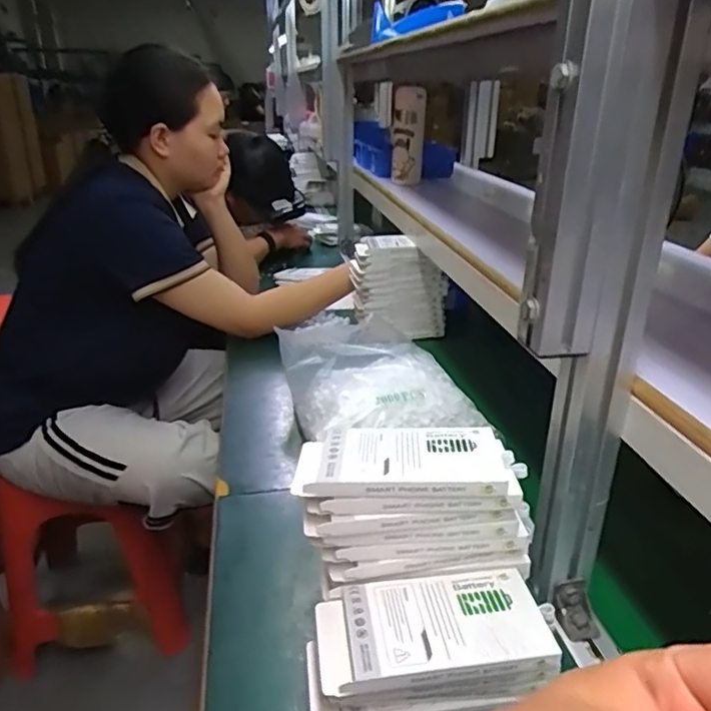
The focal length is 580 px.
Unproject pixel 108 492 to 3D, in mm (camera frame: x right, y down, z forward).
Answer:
(-386, 214, 908)

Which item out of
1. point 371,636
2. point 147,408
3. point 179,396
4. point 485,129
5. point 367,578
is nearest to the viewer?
point 371,636

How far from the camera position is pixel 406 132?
1142mm

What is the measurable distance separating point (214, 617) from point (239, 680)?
66 millimetres

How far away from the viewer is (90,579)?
1417 mm

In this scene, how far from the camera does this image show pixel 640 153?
36.7 centimetres

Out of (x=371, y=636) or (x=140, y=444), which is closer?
(x=371, y=636)

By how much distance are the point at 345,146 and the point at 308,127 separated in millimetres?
754

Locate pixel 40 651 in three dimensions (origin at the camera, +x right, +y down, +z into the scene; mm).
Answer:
(-638, 600, 1176)

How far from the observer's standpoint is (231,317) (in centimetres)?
102.8

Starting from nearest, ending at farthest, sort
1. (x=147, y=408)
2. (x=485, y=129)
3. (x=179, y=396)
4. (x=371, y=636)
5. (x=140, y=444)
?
(x=371, y=636)
(x=140, y=444)
(x=147, y=408)
(x=179, y=396)
(x=485, y=129)

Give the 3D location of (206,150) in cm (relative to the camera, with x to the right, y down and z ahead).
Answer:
(-25.1, -34.6, 98.1)

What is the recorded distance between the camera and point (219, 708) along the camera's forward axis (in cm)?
45.2

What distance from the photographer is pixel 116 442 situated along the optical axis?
0.920 metres

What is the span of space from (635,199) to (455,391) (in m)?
0.391

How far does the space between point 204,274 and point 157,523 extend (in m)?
0.409

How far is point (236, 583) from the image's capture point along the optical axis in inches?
21.60

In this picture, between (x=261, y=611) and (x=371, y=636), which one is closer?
(x=371, y=636)

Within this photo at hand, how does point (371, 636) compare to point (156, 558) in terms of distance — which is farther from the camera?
point (156, 558)

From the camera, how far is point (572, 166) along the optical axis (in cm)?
36.2

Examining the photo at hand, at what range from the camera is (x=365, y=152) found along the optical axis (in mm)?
1411

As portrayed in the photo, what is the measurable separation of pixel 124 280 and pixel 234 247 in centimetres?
27.1

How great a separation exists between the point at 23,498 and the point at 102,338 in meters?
0.328
